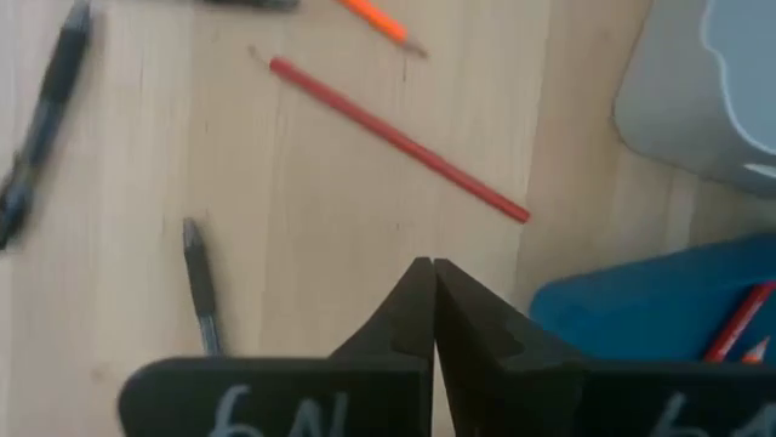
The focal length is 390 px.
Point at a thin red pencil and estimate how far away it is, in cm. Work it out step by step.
Position in the image: (281, 66)
Edge pixels: (272, 61), (526, 220)
Apparent span = √((526 - 272)² + (220 - 61)²) = 300 px
Physical span ≈ 16.2 cm
Distance = focal length × physical span / apparent span = 390 × 16.2 / 300 = 21.1 cm
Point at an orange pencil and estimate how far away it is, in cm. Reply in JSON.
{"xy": [386, 24], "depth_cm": 20.5}
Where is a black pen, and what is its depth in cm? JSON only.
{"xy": [66, 61], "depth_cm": 20.2}
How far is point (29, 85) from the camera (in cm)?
21.0
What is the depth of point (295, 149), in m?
0.215
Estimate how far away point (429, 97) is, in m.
0.213
